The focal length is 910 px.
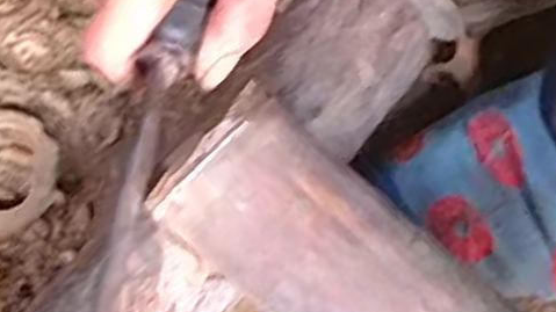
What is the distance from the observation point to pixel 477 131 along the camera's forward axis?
46.5 centimetres

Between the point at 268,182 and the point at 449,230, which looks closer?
the point at 268,182

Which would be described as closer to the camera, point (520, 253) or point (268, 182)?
point (268, 182)

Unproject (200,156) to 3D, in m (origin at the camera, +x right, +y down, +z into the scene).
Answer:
(-0.030, 0.000, 0.353)

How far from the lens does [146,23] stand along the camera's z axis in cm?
32.8

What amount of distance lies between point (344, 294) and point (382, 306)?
0.015 m

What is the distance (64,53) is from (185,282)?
0.164 m

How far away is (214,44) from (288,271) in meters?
0.093

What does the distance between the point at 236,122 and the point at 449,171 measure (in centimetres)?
14.7

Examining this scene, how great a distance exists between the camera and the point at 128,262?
0.385m

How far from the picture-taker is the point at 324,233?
0.354m

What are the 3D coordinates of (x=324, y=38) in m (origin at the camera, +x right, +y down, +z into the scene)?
(0.022, -0.057, 0.449)

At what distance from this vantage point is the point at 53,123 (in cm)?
47.3

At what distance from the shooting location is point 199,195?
13.97 inches

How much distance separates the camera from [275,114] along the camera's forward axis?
367 millimetres

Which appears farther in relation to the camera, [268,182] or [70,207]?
[70,207]

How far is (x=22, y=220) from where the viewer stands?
0.447 m

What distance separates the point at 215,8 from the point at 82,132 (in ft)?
0.529

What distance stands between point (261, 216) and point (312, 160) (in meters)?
0.031

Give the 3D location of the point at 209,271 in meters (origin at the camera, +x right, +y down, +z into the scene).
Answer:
(-0.030, 0.051, 0.401)

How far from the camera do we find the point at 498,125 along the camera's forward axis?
0.464 m
